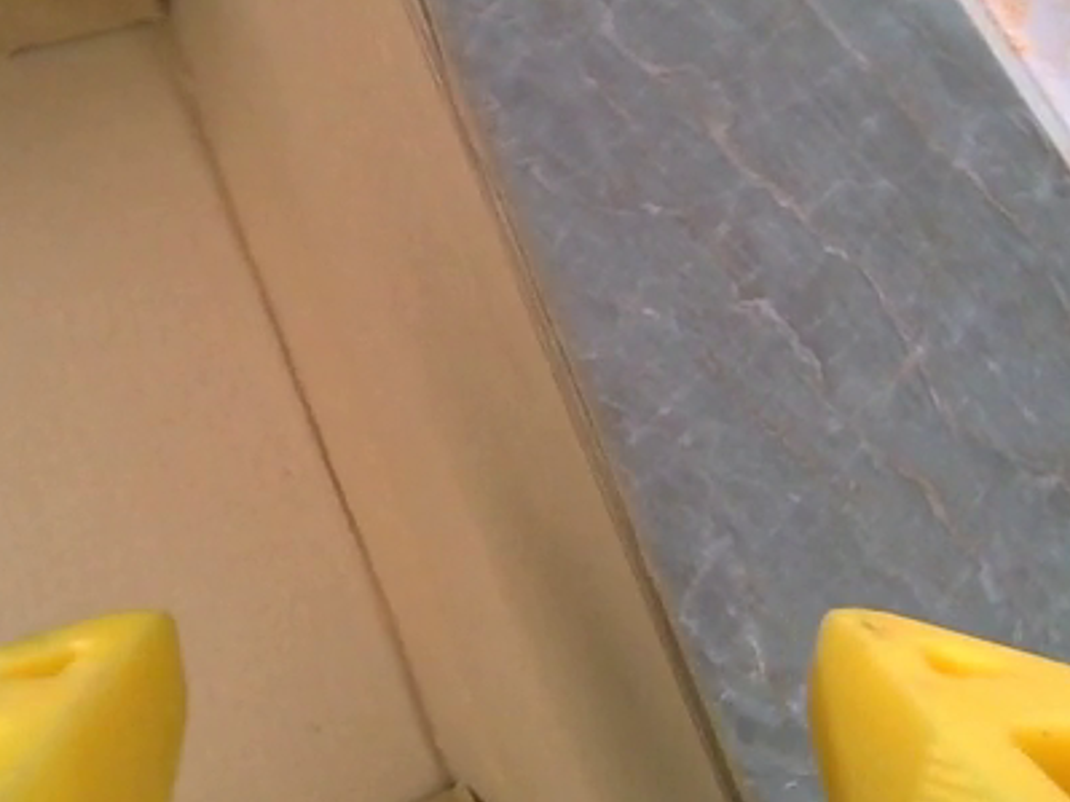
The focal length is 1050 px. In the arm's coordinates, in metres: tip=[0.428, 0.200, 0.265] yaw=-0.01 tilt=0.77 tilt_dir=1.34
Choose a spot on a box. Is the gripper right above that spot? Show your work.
Box: pixel (84, 277)
Spot straight below the gripper: (337, 605)
Offset right in the image ≈ -0.082 m
Offset up in the image ≈ 0.097 m
Image right, in the arm's axes = (cos(yaw), sin(yaw)) = (cos(-0.01), sin(-0.01)) = (1.000, -0.010)
Image up, in the arm's axes = (-sin(yaw), cos(yaw)) = (0.010, 1.000)
Move = offset right × image right + offset up × image up = -0.082 × (1.000, -0.010) + 0.097 × (0.010, 1.000) = (-0.081, 0.098) m
Target = tip + move = (0.428, 0.200) + (-0.081, 0.098) = (0.347, 0.298) m
Length of the move = √((-0.081)² + 0.098²) = 0.127 m
Lined up (within 0.02 m)? 0.127 ≥ 0.02, so no
